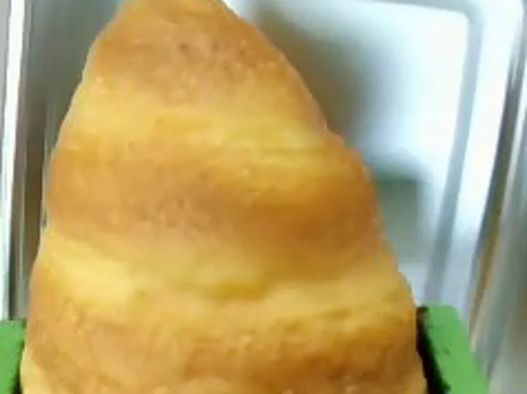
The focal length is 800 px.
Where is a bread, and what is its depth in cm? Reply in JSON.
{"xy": [216, 312], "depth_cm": 9.9}
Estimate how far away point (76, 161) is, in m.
0.109
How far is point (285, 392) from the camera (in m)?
0.097
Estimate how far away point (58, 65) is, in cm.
16.8
